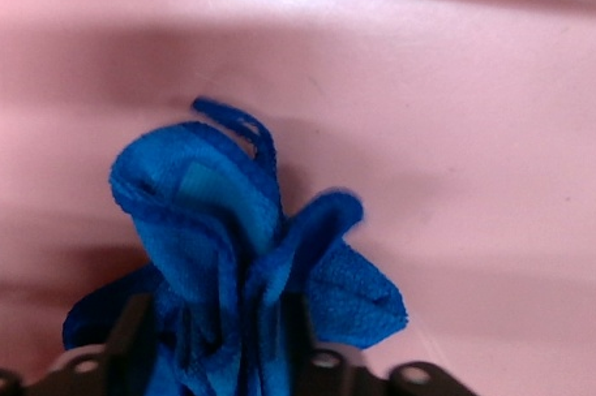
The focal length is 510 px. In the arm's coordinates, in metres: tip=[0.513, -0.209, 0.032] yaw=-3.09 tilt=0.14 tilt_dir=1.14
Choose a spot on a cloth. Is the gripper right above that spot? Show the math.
Cloth: at (200, 196)
Going straight down, the gripper lands at: (217, 319)
Gap right in the picture: about -0.005 m
Gap up in the picture: about 0.041 m
Picture right, in the arm's axes = (cos(yaw), sin(yaw)) = (cos(-3.09), sin(-3.09)) = (-0.999, -0.052)
Picture up, in the arm's axes = (-sin(yaw), cos(yaw)) = (0.052, -0.999)
Move = gap right * picture right + gap up * picture up = -0.005 * (-0.999, -0.052) + 0.041 * (0.052, -0.999) = (0.007, -0.041) m
New position = tip + move = (0.513, -0.209) + (0.007, -0.041) = (0.520, -0.250) m
Length of the move = sqrt(0.007^2 + (-0.041)^2) = 0.042 m
Lined up (within 0.02 m)? 0.042 >= 0.02, so no
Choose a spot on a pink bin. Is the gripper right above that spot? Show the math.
Pink bin: at (437, 17)
Going straight down, the gripper lands at: (217, 319)
Gap right in the picture: about 0.075 m
Gap up in the picture: about 0.095 m
Picture right, in the arm's axes = (cos(yaw), sin(yaw)) = (cos(-3.09), sin(-3.09)) = (-0.999, -0.052)
Picture up, in the arm's axes = (-sin(yaw), cos(yaw)) = (0.052, -0.999)
Move = gap right * picture right + gap up * picture up = 0.075 * (-0.999, -0.052) + 0.095 * (0.052, -0.999) = (-0.070, -0.099) m
New position = tip + move = (0.513, -0.209) + (-0.070, -0.099) = (0.443, -0.308) m
Length of the move = sqrt((-0.070)^2 + (-0.099)^2) = 0.121 m
Lined up (within 0.02 m)? 0.121 >= 0.02, so no
